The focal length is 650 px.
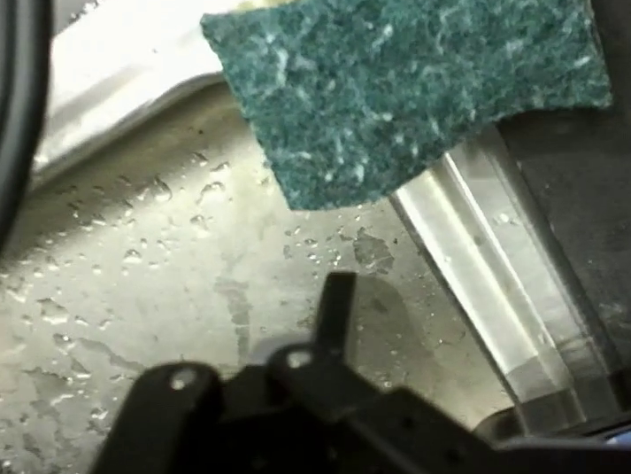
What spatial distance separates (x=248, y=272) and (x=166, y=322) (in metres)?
0.079

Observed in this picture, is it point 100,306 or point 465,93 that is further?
point 100,306

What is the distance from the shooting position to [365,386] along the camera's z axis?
106 mm

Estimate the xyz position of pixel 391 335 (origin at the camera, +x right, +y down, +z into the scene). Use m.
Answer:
(0.051, 0.066, 0.434)

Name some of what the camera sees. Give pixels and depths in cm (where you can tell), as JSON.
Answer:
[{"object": "sink", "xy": [500, 267], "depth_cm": 24.6}, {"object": "black cable", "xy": [32, 62]}, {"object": "basin", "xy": [187, 267], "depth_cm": 45.0}, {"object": "sponge", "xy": [416, 55], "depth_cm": 18.6}]

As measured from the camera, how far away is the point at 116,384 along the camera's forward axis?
0.518 meters

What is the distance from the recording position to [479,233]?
0.797 ft

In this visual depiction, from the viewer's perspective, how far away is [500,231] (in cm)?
24.0

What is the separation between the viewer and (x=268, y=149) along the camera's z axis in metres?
0.208

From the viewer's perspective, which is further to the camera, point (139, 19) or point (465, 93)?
point (139, 19)

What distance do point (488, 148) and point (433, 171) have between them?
0.073ft

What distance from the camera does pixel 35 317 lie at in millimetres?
501

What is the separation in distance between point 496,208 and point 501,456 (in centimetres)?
16.5

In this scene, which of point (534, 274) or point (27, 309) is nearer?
point (534, 274)

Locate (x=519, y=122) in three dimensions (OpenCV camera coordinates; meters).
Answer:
(0.072, -0.041, 0.221)

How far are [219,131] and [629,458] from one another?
331 mm

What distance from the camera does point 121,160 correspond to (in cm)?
41.8

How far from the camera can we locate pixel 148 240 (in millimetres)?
447
